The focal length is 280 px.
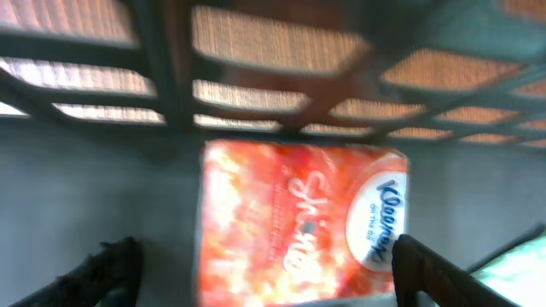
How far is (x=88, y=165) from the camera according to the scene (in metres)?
0.096

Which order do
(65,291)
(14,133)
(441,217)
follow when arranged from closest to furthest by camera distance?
(65,291) < (14,133) < (441,217)

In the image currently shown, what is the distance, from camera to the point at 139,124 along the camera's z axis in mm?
99

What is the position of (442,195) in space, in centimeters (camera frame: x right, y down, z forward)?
(8.4, 2.1, 13.7)

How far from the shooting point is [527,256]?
13.8cm

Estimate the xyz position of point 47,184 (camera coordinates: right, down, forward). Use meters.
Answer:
(-0.077, 0.010, 0.093)

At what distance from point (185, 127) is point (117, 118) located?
24mm

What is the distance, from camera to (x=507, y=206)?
0.149 meters

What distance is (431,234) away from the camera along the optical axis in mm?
134

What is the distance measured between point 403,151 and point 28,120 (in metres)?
0.147

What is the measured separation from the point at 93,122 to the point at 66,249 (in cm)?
4.5

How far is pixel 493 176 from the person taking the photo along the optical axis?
14.7cm

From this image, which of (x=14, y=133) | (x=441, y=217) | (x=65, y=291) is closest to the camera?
(x=65, y=291)

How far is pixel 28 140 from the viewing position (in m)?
0.091

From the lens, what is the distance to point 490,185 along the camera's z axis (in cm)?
14.6

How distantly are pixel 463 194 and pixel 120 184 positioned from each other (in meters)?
0.159

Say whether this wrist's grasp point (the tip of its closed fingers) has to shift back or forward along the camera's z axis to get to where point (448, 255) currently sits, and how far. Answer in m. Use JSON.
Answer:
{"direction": "forward", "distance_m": 0.041}

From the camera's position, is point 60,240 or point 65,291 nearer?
point 65,291

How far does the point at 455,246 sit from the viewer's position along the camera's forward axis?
138 millimetres

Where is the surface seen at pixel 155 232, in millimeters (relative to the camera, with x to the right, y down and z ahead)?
(-43, 29, 101)

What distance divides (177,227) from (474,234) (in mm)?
146

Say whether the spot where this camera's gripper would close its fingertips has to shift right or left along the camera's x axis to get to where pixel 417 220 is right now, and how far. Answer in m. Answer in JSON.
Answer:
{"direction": "right", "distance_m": 0.070}

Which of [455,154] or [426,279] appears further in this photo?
[455,154]

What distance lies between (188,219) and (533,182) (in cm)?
18.5

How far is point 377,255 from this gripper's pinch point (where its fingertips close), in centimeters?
3.9

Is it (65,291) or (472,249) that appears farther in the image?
(472,249)

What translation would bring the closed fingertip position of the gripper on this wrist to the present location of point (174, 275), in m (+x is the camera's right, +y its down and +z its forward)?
(-0.035, 0.010, 0.005)
